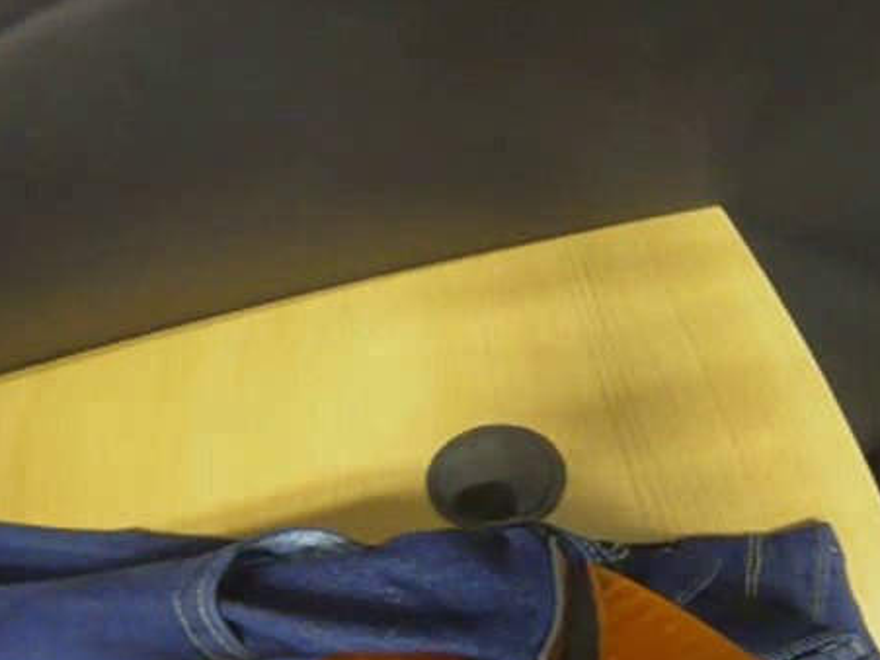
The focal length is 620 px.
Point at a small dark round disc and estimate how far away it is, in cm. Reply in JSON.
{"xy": [496, 475], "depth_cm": 22.4}
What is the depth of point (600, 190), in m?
0.258
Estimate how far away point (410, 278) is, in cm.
28.5
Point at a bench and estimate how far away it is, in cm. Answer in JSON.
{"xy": [369, 383], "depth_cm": 25.4}
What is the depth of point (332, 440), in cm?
24.0
